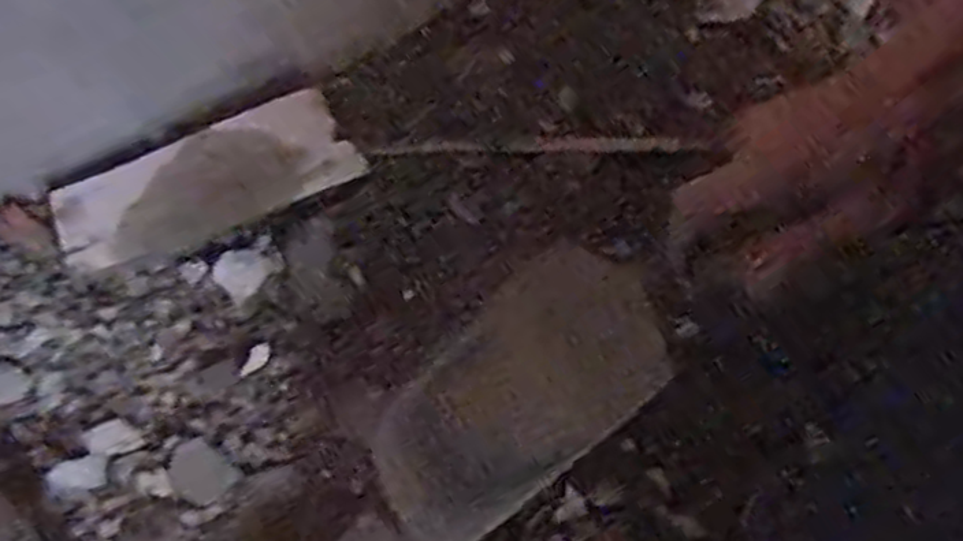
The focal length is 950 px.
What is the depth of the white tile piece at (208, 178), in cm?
57.0
